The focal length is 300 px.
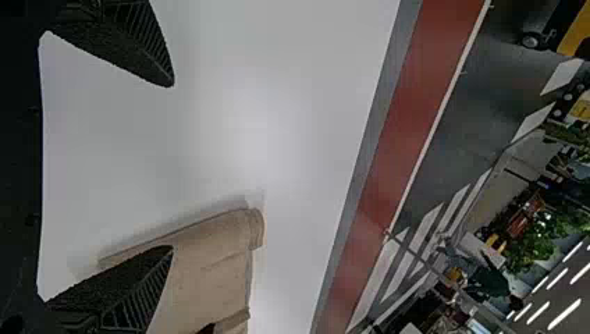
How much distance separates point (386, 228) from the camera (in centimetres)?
354.3

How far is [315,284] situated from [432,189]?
3637mm

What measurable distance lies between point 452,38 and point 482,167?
11.701 ft

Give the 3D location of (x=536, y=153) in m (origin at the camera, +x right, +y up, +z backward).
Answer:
(5.963, 0.298, -7.372)

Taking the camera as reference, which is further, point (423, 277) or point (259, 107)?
point (423, 277)

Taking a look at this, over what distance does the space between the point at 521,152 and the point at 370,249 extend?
16.078 feet

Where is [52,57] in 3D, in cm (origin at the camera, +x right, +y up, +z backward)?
(-16.1, 7.2, -19.7)

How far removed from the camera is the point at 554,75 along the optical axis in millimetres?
5025

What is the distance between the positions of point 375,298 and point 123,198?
211.08 inches

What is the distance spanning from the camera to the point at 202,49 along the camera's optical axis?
0.255 meters

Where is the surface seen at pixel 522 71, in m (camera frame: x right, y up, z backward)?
(2.901, 1.203, -3.806)

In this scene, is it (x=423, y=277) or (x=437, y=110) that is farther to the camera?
(x=423, y=277)

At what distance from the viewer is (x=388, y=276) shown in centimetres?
478.2

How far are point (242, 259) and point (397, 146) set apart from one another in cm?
240.1

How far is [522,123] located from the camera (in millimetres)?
5364

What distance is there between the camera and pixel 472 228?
7.347 metres

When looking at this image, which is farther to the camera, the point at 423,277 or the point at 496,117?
the point at 423,277

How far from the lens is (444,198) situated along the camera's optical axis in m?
4.490

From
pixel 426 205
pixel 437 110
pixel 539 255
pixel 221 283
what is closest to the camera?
pixel 221 283

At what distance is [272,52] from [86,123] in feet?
0.569

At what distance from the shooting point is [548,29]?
9.533 feet

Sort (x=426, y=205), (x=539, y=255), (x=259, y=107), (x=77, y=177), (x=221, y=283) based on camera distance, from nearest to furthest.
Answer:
(x=77, y=177)
(x=259, y=107)
(x=221, y=283)
(x=426, y=205)
(x=539, y=255)

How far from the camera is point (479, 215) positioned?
6987 mm
